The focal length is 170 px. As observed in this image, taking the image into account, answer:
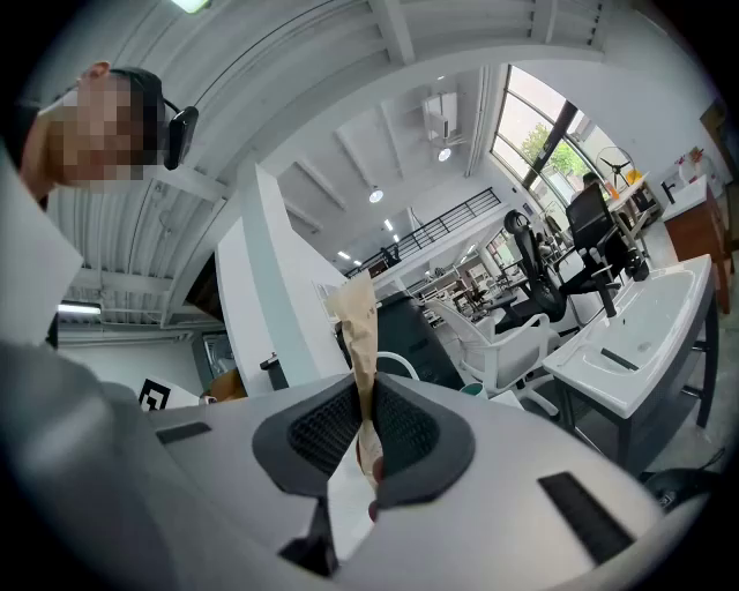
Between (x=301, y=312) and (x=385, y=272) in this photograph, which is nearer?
(x=301, y=312)

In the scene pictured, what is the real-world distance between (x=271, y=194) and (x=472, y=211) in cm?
590.2

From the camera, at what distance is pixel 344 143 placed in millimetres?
3606

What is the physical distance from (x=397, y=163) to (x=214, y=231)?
17.530 feet

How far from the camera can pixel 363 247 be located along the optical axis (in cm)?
645.4

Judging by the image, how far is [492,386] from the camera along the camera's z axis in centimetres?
62.4

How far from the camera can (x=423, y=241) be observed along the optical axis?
567.3 cm

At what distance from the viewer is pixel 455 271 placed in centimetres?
523.5

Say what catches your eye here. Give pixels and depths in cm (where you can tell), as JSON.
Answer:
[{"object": "cup", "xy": [471, 390]}, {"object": "packet", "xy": [356, 328], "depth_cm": 10.1}]

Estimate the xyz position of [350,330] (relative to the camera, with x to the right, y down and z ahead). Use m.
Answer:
(-0.011, 0.023, 0.101)

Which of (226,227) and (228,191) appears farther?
(226,227)

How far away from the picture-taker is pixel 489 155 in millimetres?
3852

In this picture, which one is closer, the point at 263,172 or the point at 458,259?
the point at 263,172

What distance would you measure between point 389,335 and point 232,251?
1.803m

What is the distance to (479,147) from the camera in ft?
12.362

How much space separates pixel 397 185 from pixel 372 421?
667.6 centimetres

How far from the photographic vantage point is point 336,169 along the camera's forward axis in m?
4.301

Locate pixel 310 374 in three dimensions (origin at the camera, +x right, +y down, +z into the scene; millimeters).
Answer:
(-258, 362, 692)
